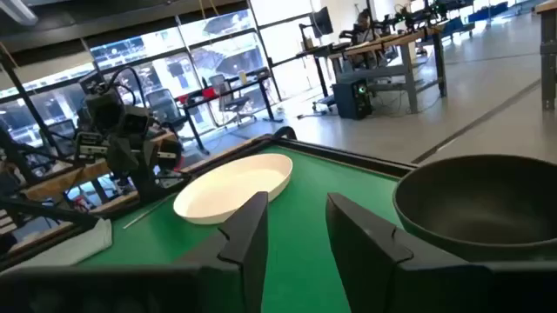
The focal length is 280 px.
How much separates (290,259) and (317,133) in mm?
3188

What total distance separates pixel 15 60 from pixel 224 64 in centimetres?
291.2

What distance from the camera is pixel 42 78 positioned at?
397.8 cm

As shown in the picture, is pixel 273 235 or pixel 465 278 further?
pixel 273 235

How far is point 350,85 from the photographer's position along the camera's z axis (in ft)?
11.109

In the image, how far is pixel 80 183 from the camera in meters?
1.446

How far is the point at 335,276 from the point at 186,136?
4691 mm

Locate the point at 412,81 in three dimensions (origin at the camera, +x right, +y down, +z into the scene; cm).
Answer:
(143.5, -79.6, 298.4)

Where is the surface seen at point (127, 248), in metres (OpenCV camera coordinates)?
(-0.275, 0.169, 0.518)

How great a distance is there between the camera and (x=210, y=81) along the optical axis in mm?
4673

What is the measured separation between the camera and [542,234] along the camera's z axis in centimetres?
25.1

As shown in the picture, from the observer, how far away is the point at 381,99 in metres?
3.658

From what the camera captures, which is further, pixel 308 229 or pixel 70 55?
pixel 70 55

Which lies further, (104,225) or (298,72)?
(298,72)

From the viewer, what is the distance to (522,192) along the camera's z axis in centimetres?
27.7

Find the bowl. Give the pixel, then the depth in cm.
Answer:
(473,204), 30.5 cm

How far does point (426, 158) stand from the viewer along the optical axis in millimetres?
2194

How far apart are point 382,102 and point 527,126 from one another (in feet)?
5.456
